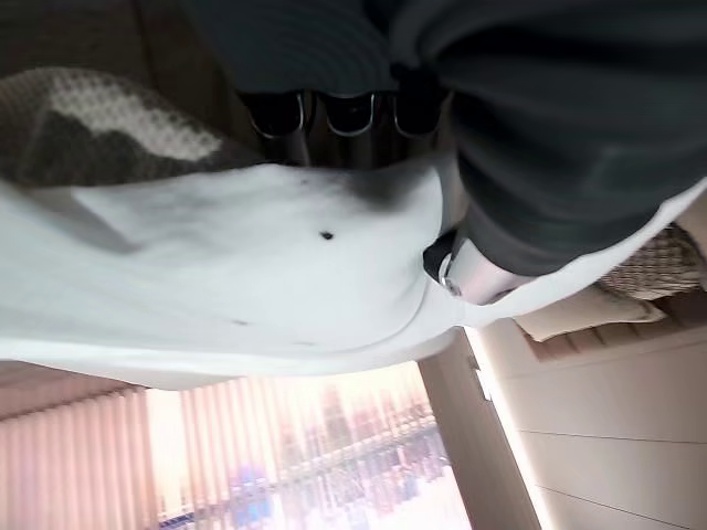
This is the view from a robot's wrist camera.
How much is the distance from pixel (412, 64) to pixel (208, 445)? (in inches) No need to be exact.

72 inches.

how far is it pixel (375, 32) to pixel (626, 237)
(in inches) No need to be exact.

3 inches.

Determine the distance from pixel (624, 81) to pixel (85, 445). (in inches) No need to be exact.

80 inches.

